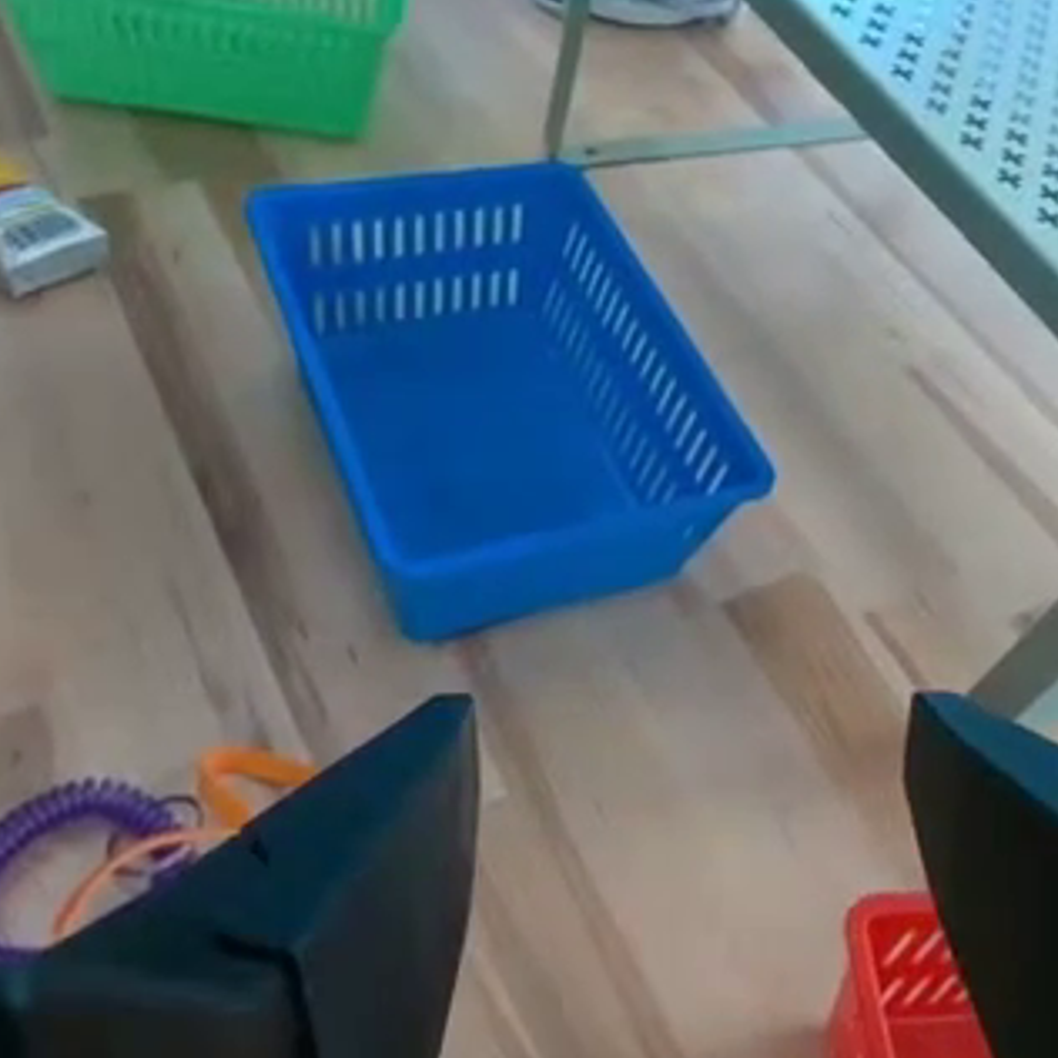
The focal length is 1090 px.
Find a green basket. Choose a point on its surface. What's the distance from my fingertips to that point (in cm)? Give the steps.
Where the fingertips would meet: pixel (718, 729), depth ~ 10.9 cm
Green basket: pixel (236, 31), depth ~ 41.7 cm
Ahead = object depth - fingertip depth = 41.7 - 10.9 = 30.8 cm
Right of the fingertips ~ -15.7 cm
Down from the fingertips ~ -21.7 cm
Total distance = sqrt(ahead**2 + right**2 + down**2) = sqrt(30.8**2 + (-15.7)**2 + (-21.7)**2) = 40.8 cm
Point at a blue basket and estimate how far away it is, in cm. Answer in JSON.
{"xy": [547, 450], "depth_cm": 36.7}
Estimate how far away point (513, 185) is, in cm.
37.0
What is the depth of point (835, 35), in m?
0.300
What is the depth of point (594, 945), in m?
0.272
